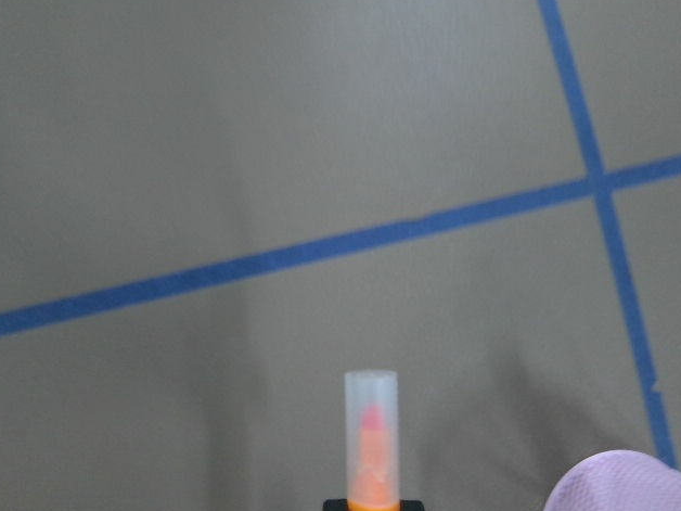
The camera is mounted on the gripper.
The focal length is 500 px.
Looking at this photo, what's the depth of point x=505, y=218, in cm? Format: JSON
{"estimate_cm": 24.9}
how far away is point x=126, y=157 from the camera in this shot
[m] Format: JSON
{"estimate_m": 0.232}
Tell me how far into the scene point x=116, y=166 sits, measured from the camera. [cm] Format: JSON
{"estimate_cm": 23.2}
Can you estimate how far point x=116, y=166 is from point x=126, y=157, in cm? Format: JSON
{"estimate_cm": 0.6}
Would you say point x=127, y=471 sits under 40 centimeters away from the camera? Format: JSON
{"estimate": true}
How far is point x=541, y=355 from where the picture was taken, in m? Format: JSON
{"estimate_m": 0.246}
